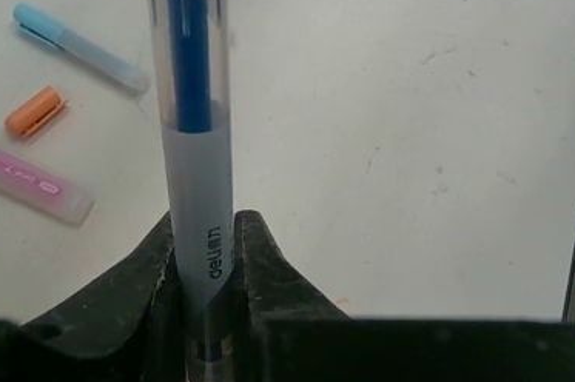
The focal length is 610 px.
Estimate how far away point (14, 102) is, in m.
0.44
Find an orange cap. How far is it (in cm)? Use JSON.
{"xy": [36, 111], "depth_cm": 41.9}
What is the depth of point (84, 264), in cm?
38.8
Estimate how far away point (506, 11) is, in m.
0.53
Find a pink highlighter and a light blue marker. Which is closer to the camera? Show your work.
Pink highlighter: pixel (8, 173), depth ≈ 39.7 cm
Light blue marker: pixel (80, 46), depth ≈ 45.3 cm
Compare the depths: 39.7 < 45.3
Closer to the camera: pink highlighter
